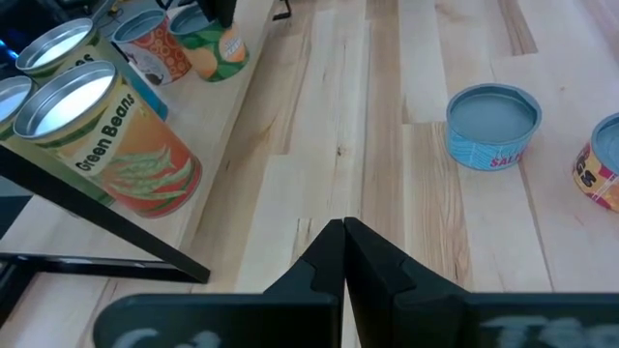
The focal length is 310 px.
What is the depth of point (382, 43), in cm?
37.5
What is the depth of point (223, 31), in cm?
31.2
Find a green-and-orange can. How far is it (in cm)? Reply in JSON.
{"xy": [87, 119], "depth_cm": 17.8}
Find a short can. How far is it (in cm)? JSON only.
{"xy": [493, 110], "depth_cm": 24.6}
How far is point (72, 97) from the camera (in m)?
0.196
